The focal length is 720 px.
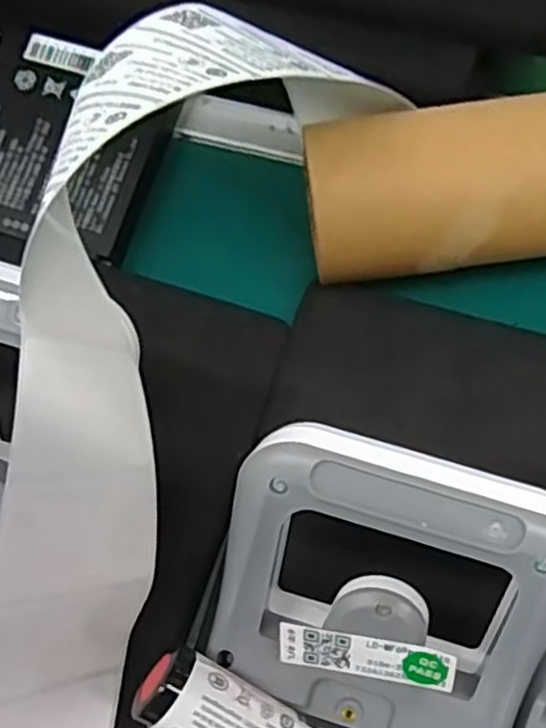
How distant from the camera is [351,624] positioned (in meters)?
0.144

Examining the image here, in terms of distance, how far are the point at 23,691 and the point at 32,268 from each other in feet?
0.297

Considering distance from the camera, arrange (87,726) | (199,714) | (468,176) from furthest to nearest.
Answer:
(468,176) > (87,726) > (199,714)

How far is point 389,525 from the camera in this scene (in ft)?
0.474

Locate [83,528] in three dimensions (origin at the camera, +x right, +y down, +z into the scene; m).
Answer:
(-0.040, 0.035, 0.152)

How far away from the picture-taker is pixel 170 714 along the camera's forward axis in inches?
5.49

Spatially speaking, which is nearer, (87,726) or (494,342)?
(87,726)

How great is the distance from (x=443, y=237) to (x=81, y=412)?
117mm

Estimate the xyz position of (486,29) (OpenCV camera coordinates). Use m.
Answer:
(0.063, -0.094, 0.231)

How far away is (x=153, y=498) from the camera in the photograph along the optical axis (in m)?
0.168

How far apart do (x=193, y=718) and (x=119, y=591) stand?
0.121 feet

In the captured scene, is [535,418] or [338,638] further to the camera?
[535,418]

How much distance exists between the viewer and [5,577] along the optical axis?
0.140m

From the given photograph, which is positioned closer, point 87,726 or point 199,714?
point 199,714

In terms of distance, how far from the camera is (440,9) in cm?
23.2

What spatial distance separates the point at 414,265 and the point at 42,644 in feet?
0.470

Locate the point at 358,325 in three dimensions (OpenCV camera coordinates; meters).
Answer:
(0.026, -0.010, 0.223)

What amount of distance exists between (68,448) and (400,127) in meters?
0.125

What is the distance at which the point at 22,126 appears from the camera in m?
0.261

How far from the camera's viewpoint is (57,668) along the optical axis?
158mm

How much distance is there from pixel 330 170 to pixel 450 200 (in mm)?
33

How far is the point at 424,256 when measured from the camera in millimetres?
215

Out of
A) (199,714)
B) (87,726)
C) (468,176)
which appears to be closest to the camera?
(199,714)
